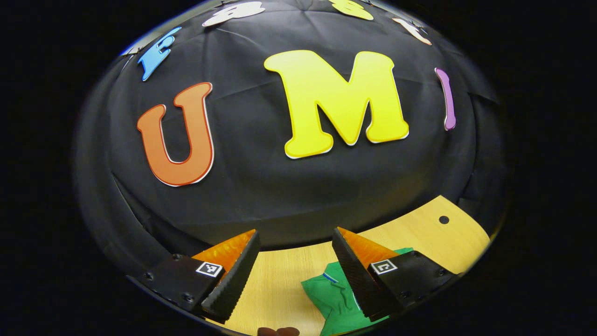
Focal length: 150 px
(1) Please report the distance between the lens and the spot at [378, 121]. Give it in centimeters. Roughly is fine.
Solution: 30 centimeters
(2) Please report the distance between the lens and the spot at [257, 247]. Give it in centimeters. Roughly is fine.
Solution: 12 centimeters
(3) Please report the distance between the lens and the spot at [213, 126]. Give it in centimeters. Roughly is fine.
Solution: 29 centimeters
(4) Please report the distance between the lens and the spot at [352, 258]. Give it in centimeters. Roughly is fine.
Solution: 8 centimeters
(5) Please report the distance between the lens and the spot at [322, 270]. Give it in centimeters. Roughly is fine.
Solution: 33 centimeters
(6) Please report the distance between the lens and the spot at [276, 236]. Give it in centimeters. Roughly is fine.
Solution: 40 centimeters
